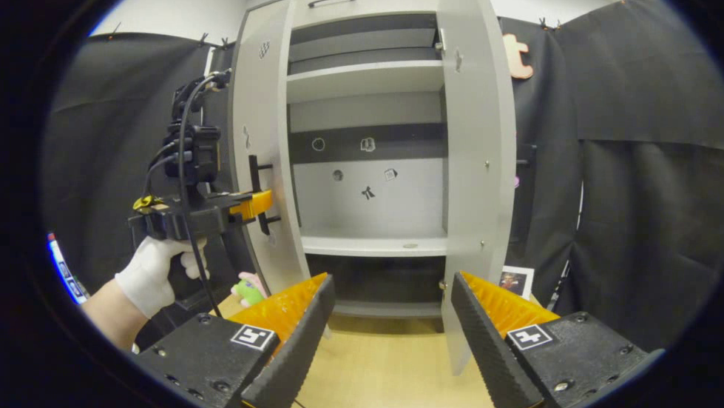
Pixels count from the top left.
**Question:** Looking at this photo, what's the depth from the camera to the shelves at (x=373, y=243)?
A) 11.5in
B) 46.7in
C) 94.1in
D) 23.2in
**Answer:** D) 23.2in

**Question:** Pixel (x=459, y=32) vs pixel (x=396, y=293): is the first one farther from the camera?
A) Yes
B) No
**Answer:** B) No

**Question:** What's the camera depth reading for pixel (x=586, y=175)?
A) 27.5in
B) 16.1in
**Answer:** A) 27.5in

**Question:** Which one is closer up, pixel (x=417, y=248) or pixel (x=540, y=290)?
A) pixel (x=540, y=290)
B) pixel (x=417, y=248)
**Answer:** B) pixel (x=417, y=248)

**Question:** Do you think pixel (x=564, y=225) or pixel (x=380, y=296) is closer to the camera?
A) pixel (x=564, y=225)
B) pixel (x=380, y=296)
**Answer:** B) pixel (x=380, y=296)

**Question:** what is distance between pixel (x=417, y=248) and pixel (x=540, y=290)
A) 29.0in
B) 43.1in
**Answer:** B) 43.1in

